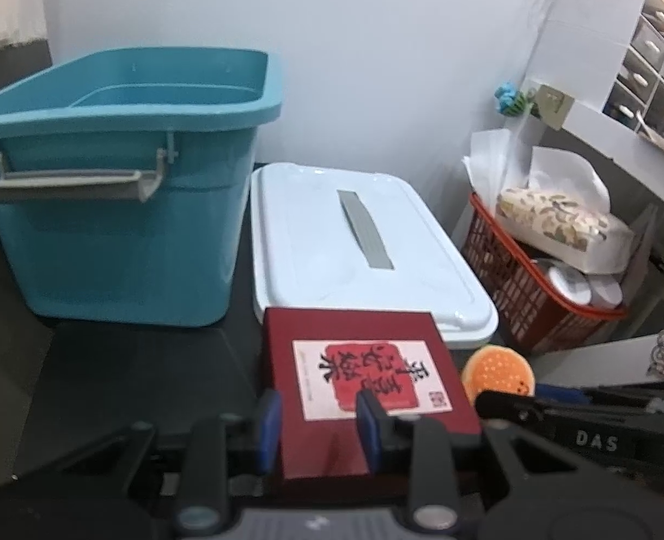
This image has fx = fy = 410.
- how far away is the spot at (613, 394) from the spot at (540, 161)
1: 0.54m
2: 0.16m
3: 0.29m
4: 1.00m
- 3
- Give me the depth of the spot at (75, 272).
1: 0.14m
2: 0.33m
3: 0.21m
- 3
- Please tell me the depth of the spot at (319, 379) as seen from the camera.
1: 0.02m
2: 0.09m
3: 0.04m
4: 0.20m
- 4
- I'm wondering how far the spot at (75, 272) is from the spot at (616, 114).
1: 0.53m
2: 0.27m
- 1
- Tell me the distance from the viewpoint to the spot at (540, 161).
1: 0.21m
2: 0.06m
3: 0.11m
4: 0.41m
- 4
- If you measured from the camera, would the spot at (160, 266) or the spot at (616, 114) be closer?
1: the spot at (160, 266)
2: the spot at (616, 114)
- 1
